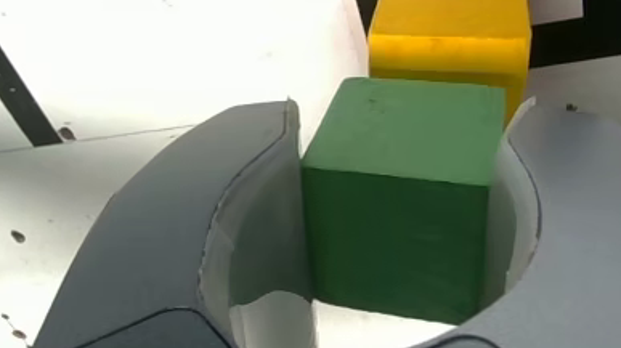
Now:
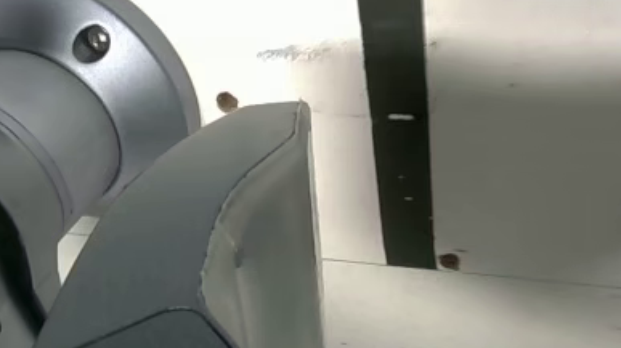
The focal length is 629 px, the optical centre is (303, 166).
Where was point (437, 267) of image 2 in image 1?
[63, 140]
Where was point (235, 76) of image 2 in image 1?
out of view
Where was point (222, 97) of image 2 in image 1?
out of view
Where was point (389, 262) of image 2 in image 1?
[34, 144]
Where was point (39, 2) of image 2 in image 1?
out of view
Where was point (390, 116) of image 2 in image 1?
out of view
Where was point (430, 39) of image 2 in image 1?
out of view
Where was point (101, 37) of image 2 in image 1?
out of view
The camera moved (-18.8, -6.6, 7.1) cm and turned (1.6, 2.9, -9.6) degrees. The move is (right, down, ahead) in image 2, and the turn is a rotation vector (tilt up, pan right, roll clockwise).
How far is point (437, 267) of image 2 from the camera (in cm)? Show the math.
Match in image 1: (63, 140)
Lens distortion: small
Corrected for the turn = (63, 140) rotated by (-1.6, -2.9, 9.6) degrees = (33, 114)
Shift in x = 33 - 437 = -404 px
Pixels from centre = 33 - 303 = -270 px
Depth = (focal length * move right - pixels from centre * move ahead) / shift = (629 * (-18.8) - (-270) * 7.1) / (-404) = (-11825.2 - (-1917)) / (-404) = -9908.2 / (-404) = 24.5 cm
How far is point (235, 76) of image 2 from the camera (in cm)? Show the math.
Match in image 1: out of view, so can't triangulate
Depth by eye: about 22.0 cm
